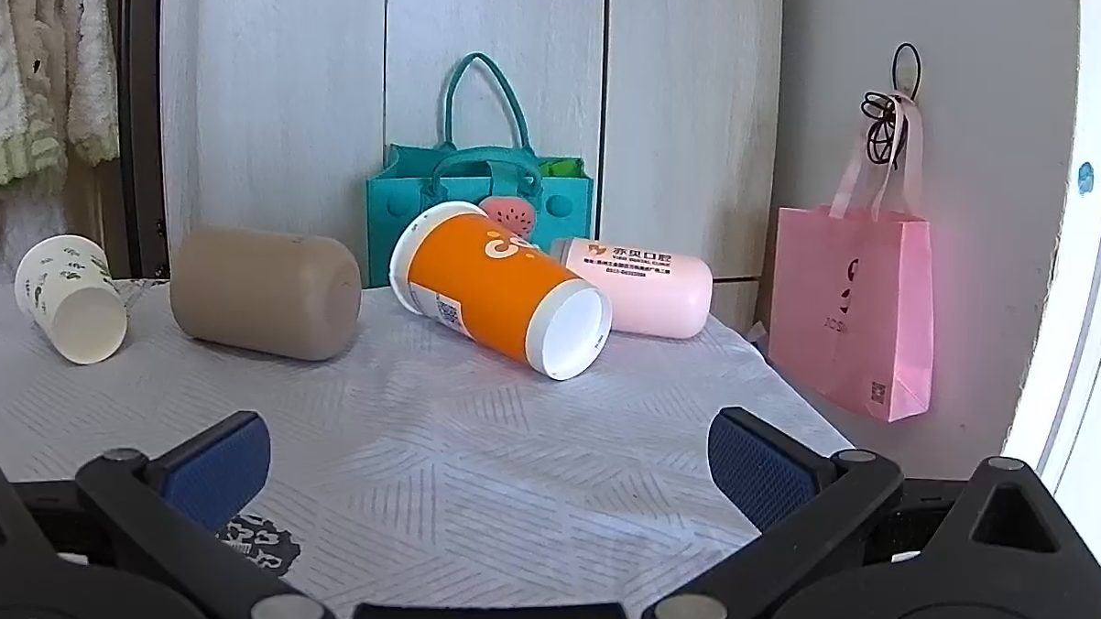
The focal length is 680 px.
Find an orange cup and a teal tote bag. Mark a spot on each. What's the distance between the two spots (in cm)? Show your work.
Orange cup: pixel (460, 270), depth ≈ 42.3 cm
Teal tote bag: pixel (547, 191), depth ≈ 87.3 cm
Offset in the image plane ≈ 13.6 cm
Depth offset = 87.3 − 42.3 = 45.0 cm
Total distance = √(offset in the image plane² + depth offset²) = √(13.6² + 45.0²) = 47.0 cm
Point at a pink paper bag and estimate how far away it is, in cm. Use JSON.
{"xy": [852, 332], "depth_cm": 84.1}
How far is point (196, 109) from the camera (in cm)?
95.8
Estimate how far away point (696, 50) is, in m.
1.086
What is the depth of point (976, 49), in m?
0.658
